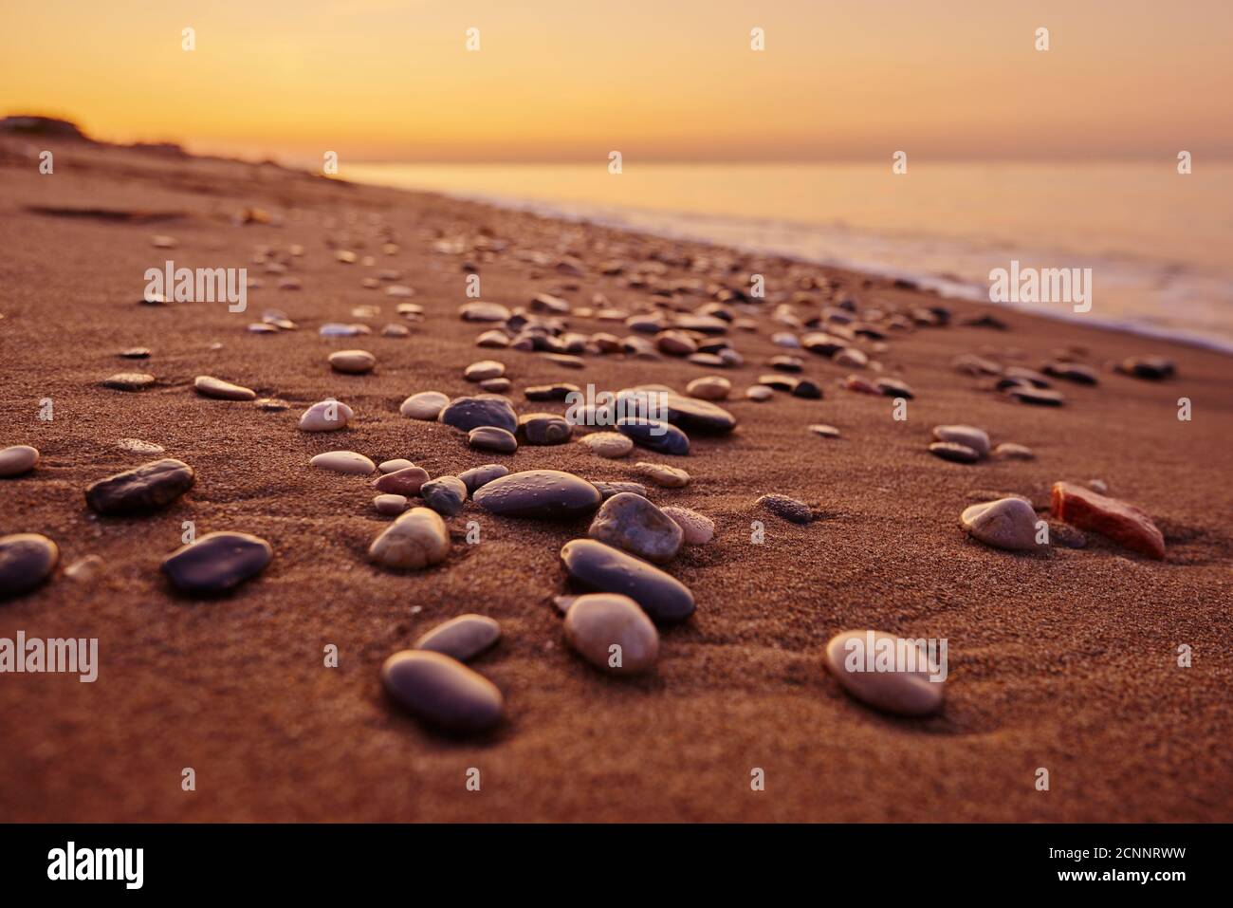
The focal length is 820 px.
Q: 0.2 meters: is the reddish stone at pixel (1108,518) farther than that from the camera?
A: Yes.
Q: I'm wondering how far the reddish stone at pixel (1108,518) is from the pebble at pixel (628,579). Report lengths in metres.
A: About 0.277 meters.
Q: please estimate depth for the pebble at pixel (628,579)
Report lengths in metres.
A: About 0.302 meters.
